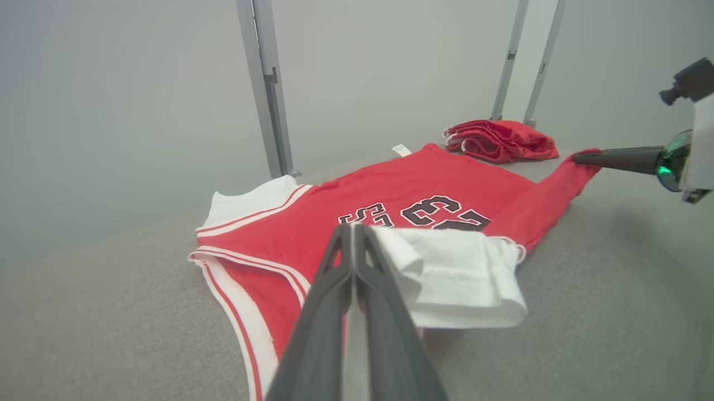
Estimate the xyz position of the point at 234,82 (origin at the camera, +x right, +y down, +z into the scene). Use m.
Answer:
(-0.263, -0.241, 0.593)

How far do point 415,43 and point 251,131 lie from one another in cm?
55.6

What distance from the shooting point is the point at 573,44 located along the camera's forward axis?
0.927 m

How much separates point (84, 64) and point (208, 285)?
18.73 inches

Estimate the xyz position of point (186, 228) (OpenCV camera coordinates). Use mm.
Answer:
(-209, 43, 339)

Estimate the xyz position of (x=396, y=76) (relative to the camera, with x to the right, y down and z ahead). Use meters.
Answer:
(0.126, -0.361, 0.845)

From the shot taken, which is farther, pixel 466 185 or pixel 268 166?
pixel 268 166

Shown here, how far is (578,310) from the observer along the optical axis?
232 millimetres

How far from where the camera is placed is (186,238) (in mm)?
318

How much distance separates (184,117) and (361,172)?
40.3 centimetres

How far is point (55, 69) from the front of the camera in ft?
1.368

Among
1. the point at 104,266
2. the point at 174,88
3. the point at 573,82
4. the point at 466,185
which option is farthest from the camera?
the point at 573,82

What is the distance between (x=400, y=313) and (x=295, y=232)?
9.92 inches

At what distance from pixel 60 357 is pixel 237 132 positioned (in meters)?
0.525

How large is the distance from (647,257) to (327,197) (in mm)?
372

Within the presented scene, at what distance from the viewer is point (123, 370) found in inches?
7.25

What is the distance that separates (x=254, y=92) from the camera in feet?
2.063

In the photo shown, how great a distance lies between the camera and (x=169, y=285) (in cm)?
25.2

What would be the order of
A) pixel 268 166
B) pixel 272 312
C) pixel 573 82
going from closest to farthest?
pixel 272 312 → pixel 268 166 → pixel 573 82

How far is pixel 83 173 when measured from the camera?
1.629ft

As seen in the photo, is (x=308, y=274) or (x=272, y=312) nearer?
(x=272, y=312)

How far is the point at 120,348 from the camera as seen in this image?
7.82 inches
